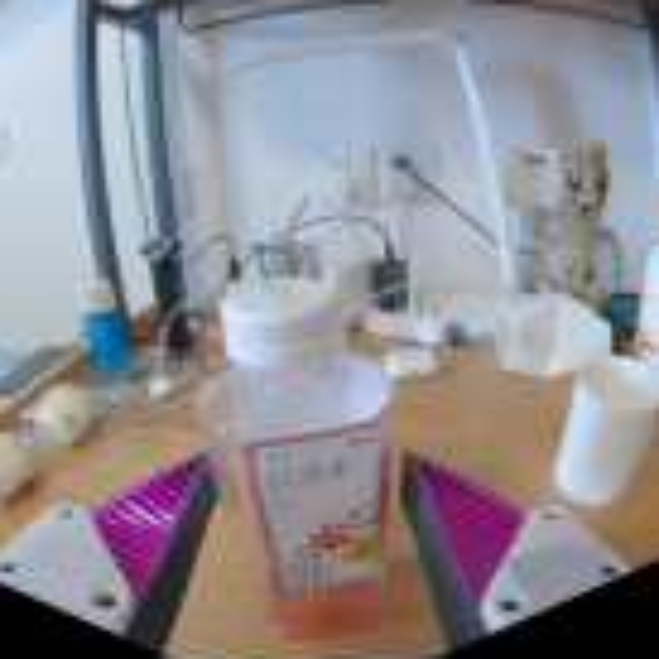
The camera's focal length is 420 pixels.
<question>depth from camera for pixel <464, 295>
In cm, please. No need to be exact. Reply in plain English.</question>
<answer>Pixel <464, 295> sits about 60 centimetres away.</answer>
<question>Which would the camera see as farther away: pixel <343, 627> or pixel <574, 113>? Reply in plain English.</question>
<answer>That's pixel <574, 113>.</answer>
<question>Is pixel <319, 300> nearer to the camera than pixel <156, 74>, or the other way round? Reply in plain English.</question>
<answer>That's pixel <319, 300>.</answer>
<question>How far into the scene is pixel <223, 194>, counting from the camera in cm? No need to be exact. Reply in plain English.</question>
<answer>That's 63 centimetres.</answer>
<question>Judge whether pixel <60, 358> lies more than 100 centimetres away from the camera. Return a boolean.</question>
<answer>false</answer>
